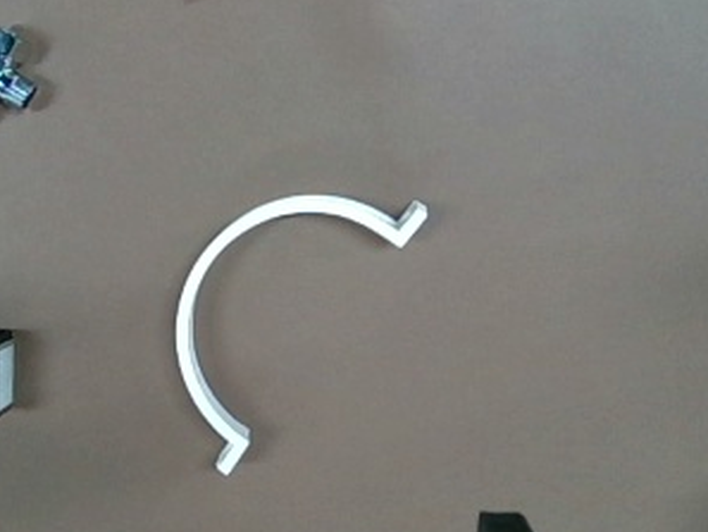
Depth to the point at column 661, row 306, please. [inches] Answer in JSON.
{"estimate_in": 23}
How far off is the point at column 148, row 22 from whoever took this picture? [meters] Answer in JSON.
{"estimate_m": 0.53}
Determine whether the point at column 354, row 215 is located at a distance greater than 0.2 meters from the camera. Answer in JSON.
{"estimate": true}
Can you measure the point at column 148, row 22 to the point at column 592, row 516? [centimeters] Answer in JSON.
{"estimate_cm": 40}
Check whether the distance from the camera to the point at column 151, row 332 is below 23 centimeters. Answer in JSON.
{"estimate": false}
